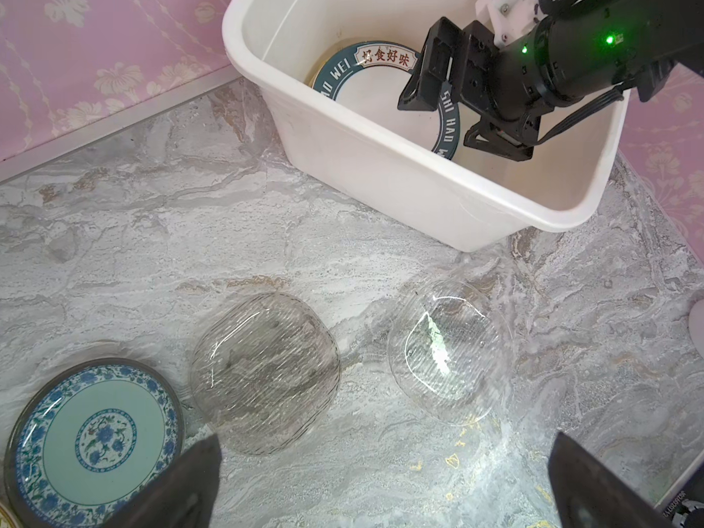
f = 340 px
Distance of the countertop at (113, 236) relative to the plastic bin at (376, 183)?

The distance is about 301 mm.

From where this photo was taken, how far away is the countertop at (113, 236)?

410 mm.

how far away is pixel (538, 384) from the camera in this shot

401 mm, roughly.

